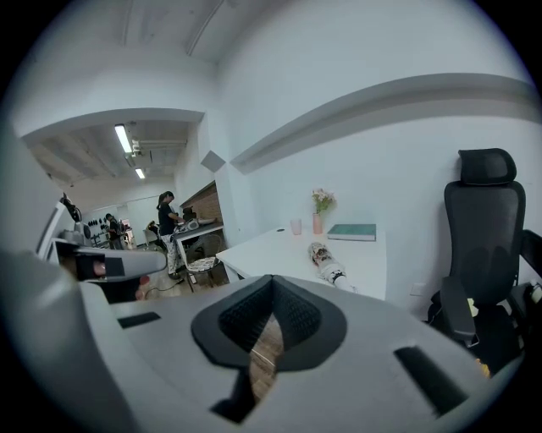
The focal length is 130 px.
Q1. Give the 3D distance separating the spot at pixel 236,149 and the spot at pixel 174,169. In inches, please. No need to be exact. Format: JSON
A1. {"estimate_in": 219}

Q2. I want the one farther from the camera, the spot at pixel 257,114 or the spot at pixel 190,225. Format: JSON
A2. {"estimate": "spot at pixel 190,225"}

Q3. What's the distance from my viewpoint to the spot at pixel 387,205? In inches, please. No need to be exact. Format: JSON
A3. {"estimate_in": 21}

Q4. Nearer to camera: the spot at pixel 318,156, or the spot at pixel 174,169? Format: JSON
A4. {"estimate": "spot at pixel 318,156"}

